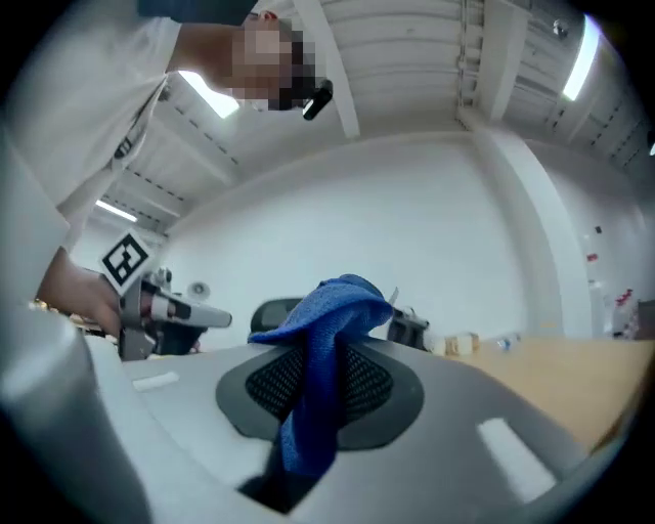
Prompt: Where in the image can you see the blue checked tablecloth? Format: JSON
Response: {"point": null}

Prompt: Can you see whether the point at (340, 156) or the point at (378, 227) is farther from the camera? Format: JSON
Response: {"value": "point at (340, 156)"}

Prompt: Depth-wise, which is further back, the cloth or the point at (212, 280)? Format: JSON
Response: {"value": "point at (212, 280)"}

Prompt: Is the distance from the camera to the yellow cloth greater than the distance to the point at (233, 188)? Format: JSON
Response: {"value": null}

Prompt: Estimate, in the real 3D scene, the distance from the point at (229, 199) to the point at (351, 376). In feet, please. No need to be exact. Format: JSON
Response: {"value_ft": 8}

